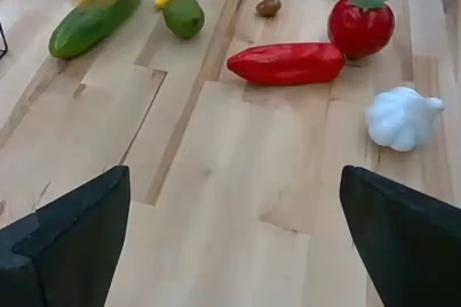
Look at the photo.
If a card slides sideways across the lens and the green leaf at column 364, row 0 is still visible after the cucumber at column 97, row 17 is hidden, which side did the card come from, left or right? Left.
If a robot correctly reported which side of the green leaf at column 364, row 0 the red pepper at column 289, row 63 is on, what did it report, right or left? Left.
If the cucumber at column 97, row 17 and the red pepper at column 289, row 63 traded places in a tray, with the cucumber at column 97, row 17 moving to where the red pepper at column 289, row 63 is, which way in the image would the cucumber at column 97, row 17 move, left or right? Right.
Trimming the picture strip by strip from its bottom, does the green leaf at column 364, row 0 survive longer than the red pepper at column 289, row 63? Yes.
